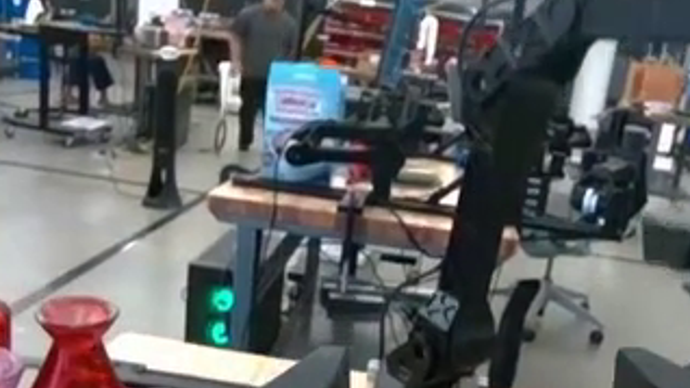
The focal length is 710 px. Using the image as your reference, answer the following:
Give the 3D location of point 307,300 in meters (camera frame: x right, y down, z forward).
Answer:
(-0.140, 0.412, 2.719)

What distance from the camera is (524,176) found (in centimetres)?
63.8

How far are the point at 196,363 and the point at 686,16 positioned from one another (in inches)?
26.11

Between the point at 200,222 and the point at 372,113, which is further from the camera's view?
the point at 200,222

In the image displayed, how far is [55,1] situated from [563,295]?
13.843 ft

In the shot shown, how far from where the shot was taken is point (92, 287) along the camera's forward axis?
10.347 feet

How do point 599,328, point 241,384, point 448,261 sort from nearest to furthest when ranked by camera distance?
point 448,261
point 241,384
point 599,328

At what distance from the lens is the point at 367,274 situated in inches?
113.86

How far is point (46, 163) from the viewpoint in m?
5.03

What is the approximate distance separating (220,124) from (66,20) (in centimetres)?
134.5

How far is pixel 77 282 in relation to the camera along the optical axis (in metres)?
3.16

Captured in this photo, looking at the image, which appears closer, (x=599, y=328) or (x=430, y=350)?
(x=430, y=350)

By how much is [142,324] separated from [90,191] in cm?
194.2

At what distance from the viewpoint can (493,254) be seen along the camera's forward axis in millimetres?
663

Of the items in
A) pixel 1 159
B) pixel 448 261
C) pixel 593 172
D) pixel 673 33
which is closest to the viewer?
pixel 673 33

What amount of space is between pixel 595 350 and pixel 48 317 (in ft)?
10.06

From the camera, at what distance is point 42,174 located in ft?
15.82

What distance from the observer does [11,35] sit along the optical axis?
219.41 inches

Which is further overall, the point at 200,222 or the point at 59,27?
the point at 59,27

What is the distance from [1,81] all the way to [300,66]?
4.69 m

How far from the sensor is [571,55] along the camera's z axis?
578 mm

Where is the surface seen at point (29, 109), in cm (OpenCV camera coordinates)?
(-238.1, -62.6, 573.6)

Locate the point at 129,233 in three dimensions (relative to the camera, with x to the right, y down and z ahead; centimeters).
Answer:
(-112.8, 21.7, 387.2)
